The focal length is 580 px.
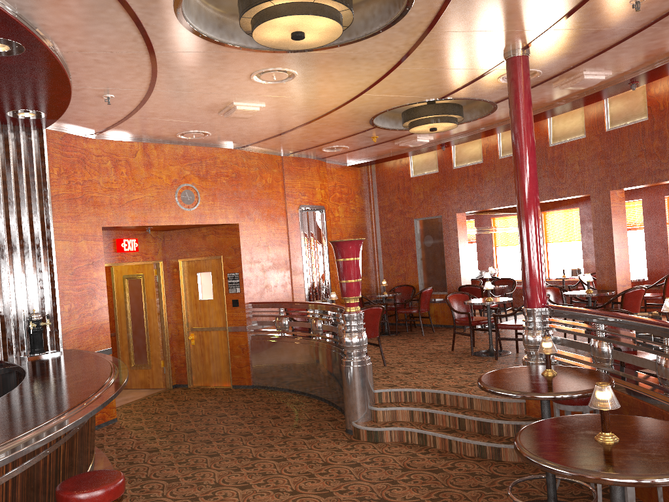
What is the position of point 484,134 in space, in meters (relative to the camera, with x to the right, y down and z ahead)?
(2.32, -1.80, 8.98)

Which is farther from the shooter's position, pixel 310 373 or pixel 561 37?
pixel 310 373

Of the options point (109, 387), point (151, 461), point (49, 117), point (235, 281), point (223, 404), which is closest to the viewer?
point (109, 387)

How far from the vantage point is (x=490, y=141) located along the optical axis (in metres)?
9.64

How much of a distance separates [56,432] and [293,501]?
200cm

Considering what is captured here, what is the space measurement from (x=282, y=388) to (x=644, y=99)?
19.9 feet

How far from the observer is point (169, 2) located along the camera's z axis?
12.6ft

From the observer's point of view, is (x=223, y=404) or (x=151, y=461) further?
(x=223, y=404)

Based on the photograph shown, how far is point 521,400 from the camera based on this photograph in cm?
535

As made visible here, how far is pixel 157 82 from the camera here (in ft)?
17.8

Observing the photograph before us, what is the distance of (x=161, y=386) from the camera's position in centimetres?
901

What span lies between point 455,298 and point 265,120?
3.63 meters

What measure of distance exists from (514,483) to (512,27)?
3.51 m

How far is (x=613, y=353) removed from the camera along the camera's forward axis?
4.40 meters

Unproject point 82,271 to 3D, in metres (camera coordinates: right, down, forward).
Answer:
(-3.02, 0.25, 6.93)

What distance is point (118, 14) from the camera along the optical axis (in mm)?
3945

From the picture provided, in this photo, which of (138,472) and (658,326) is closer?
(658,326)

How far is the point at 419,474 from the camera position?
4800 mm

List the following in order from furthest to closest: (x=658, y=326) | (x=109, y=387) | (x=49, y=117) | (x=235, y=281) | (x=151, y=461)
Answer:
(x=235, y=281)
(x=49, y=117)
(x=151, y=461)
(x=109, y=387)
(x=658, y=326)

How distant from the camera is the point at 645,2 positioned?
4447mm

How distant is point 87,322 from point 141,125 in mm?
2451

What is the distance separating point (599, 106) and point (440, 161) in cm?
317

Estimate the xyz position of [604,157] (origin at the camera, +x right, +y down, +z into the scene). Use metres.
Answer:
(3.63, -1.26, 7.81)
